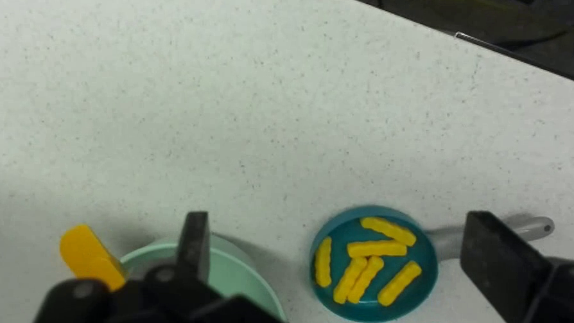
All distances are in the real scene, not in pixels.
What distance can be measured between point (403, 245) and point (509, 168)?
112 millimetres

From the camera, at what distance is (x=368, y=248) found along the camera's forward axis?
0.441 meters

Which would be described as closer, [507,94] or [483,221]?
[483,221]

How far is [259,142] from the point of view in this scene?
422 mm

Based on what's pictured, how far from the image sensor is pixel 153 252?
36.5cm

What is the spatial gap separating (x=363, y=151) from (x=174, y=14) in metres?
0.200

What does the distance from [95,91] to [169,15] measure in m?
0.096

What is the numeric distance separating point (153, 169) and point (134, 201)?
3.9 cm

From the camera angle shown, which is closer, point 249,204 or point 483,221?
point 483,221

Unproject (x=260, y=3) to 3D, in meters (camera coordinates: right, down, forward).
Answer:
(-0.022, -0.128, 0.384)

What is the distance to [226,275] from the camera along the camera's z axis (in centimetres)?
44.9

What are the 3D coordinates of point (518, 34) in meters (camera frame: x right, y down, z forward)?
(0.558, -0.307, 1.207)

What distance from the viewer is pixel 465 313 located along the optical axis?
1.575 ft

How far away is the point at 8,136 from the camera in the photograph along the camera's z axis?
42.1 centimetres

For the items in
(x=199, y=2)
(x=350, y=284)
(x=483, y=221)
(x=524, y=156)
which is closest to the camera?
(x=483, y=221)

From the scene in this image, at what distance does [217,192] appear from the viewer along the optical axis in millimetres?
438

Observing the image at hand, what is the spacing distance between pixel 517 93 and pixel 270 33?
8.21 inches

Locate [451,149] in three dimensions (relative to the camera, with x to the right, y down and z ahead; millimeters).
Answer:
(141, -10, 422)

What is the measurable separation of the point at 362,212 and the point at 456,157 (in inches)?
3.71

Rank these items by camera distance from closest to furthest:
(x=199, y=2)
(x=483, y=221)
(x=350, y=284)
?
(x=483, y=221), (x=199, y=2), (x=350, y=284)

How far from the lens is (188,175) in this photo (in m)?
0.433

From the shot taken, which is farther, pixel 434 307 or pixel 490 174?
pixel 434 307

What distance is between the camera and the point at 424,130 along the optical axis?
1.367 feet
